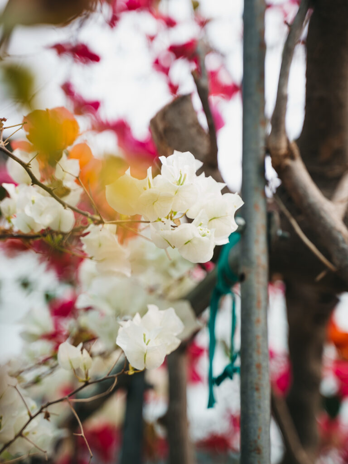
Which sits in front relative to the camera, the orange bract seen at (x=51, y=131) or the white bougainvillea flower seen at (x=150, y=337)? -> The orange bract.
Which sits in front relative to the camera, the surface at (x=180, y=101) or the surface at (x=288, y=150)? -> The surface at (x=288, y=150).
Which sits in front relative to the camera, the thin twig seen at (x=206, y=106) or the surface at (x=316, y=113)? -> The thin twig seen at (x=206, y=106).
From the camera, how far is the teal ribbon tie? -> ~506 mm.
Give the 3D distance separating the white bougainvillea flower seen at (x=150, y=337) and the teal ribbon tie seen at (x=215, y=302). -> ~149 mm.
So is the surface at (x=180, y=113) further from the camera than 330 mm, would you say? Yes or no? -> Yes.
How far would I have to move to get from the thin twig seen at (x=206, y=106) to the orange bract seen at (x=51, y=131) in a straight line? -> ~265 mm.
